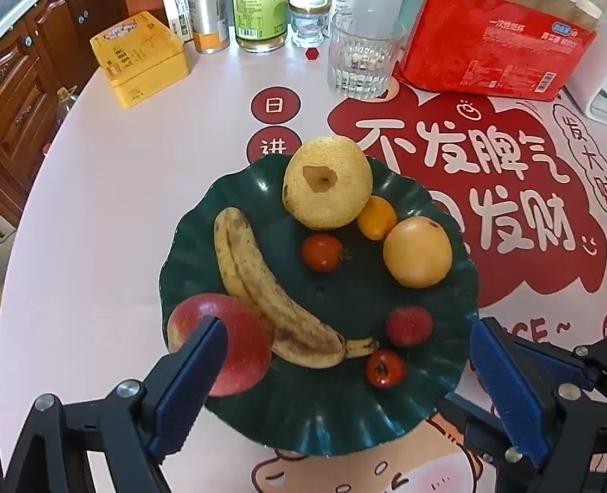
> Let me know the depth of the round yellow fruit @ (418, 252). No need to be exact.
Roughly 22 cm.
> From this vantage point, how far off is the surface at (387, 71)? No need to be exact.
Roughly 33 cm.
> Please estimate how far the table @ (93, 200) lies from the dark green plate @ (347, 423). No need to be exact.
Roughly 31 cm.
